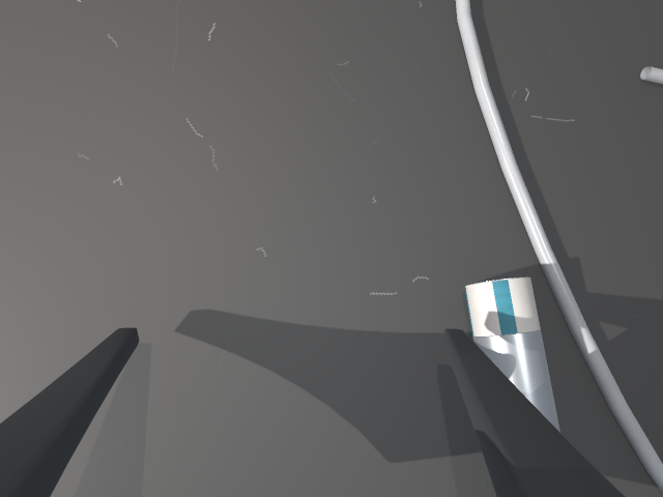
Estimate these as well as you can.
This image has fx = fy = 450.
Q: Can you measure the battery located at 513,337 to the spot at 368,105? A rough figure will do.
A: 9 cm
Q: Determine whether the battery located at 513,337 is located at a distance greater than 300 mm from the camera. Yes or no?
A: no
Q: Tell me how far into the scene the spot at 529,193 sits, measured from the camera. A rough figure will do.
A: 17 cm
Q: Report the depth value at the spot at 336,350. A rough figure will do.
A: 14 cm
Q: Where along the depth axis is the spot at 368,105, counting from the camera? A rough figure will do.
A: 16 cm
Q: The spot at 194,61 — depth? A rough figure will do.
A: 15 cm
